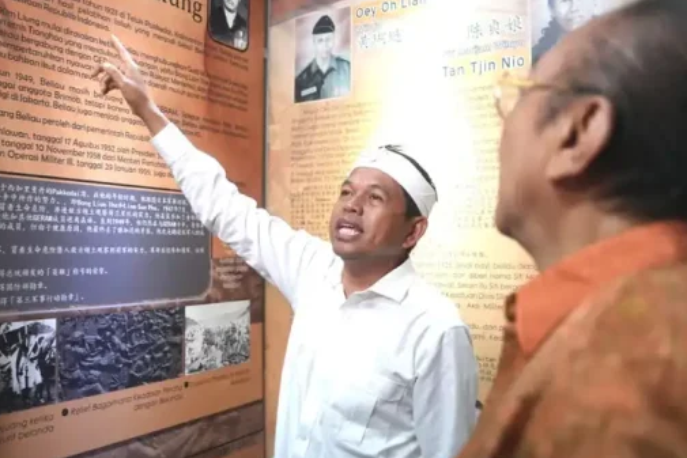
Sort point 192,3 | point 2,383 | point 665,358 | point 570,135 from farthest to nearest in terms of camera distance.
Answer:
1. point 192,3
2. point 2,383
3. point 570,135
4. point 665,358

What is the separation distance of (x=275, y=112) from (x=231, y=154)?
0.87 ft

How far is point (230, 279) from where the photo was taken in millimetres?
2039

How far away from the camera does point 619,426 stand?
1.41 feet

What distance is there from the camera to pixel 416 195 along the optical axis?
1.60m

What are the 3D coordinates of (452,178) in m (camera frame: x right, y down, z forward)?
(0.34, -0.16, 1.88)

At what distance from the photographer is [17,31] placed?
4.49ft

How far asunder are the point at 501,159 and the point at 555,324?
9.2 inches

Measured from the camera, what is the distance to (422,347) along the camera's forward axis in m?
1.42

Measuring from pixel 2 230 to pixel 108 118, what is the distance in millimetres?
430

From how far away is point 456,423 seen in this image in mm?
1346

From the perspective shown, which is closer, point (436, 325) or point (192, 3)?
point (436, 325)

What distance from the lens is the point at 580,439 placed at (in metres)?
0.44

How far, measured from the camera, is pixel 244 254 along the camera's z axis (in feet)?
5.58

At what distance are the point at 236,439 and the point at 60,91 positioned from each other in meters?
1.28

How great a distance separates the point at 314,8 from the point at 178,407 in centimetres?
144

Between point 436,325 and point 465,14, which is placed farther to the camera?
point 465,14

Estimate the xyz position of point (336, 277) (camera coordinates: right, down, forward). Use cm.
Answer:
(-2, 14, 168)

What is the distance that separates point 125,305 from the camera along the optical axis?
1.65 metres

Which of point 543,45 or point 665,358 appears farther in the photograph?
point 543,45

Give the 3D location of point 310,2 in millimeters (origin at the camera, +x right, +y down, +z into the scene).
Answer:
(-119, -822, 2122)

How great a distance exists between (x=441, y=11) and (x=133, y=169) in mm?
1075

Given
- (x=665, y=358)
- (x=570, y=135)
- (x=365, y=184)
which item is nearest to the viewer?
(x=665, y=358)
